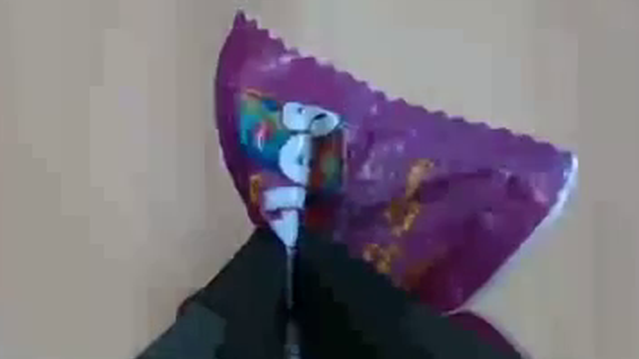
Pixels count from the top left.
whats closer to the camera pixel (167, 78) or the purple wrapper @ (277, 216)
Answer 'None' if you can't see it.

That's the purple wrapper @ (277, 216).

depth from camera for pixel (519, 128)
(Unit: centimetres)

Roughly 21.5 cm.

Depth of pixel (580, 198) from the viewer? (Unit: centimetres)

20.9 cm, roughly.

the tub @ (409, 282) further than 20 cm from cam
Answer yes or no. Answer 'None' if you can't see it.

None

